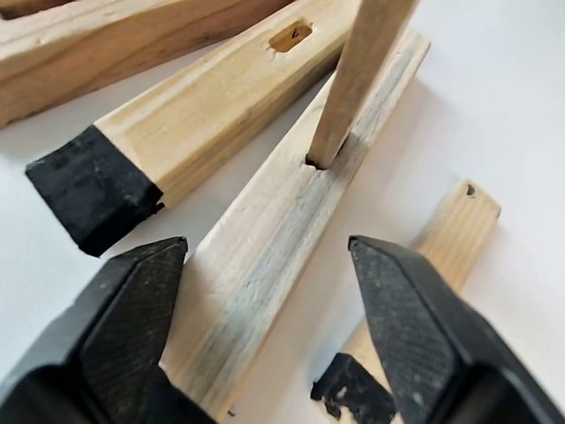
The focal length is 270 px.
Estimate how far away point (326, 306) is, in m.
0.110
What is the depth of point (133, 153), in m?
0.096
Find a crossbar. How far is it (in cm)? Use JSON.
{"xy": [361, 61], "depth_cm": 6.6}
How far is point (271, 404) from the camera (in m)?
0.095
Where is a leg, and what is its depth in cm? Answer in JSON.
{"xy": [274, 216], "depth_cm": 10.3}
